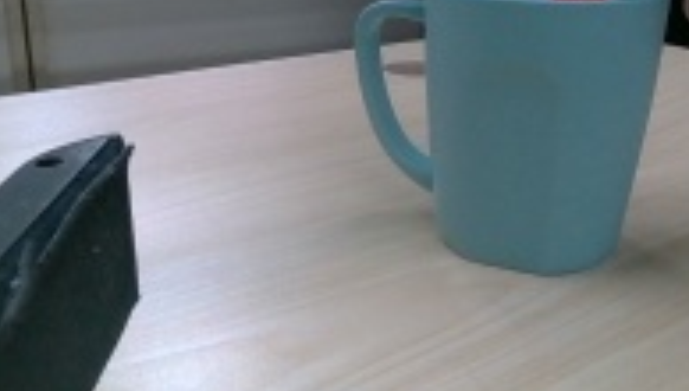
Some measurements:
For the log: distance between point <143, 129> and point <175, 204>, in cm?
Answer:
That's roughly 11.1 cm.
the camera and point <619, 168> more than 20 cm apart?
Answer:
Yes.
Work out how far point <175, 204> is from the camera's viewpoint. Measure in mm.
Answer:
Roughly 343 mm.
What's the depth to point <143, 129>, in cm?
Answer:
Depth: 43.8 cm.
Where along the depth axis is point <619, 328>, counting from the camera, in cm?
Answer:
Its depth is about 25.2 cm.
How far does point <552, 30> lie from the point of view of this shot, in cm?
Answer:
I'd estimate 24.1 cm.
